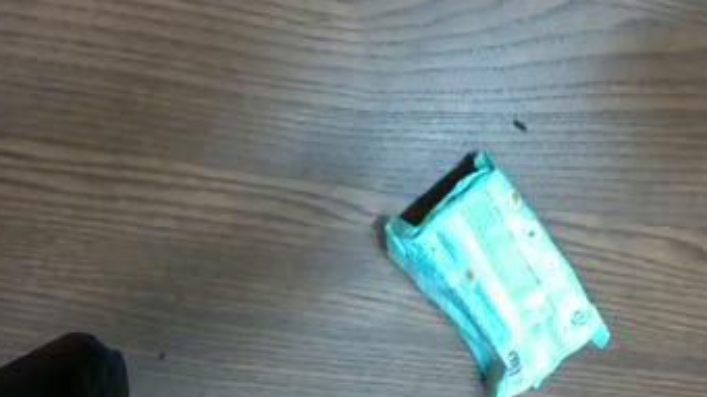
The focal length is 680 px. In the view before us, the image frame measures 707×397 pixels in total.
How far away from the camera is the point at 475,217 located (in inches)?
13.21

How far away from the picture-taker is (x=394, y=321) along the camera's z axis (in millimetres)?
366

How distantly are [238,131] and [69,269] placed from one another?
0.342 feet

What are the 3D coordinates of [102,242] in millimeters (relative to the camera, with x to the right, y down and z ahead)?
(-122, 21, 353)

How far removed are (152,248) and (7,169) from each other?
0.255ft

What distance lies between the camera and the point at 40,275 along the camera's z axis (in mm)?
353

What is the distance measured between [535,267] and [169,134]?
0.20 m

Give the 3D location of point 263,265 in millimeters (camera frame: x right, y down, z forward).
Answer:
(-45, 33, 359)

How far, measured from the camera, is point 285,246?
14.14 inches

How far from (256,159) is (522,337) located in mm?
164

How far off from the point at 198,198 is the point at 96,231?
5.1 centimetres

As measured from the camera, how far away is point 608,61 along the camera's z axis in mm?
363

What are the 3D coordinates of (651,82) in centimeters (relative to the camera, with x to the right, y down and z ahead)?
(17.1, -6.6, 36.6)

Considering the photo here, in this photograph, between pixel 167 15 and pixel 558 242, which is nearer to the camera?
pixel 167 15

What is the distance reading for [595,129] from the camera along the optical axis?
0.37 meters

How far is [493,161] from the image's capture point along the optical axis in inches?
14.26

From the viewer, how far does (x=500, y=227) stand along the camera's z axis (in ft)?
1.11

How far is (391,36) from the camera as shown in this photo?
35.4 centimetres

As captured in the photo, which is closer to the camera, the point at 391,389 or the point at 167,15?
the point at 167,15

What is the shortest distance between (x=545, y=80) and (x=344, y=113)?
4.45 inches
